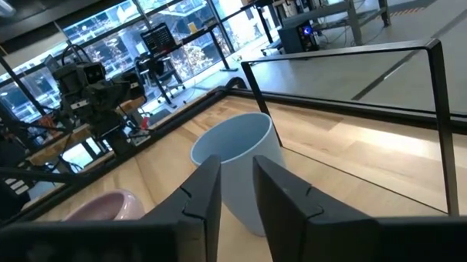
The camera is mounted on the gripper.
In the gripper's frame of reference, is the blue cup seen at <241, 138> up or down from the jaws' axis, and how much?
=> down: 49 millimetres
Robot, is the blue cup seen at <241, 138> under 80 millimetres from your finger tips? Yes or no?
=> no
